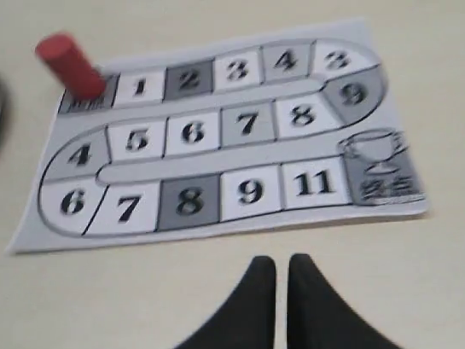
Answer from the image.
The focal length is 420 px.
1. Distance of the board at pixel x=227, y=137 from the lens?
It's roughly 34.1cm from the lens.
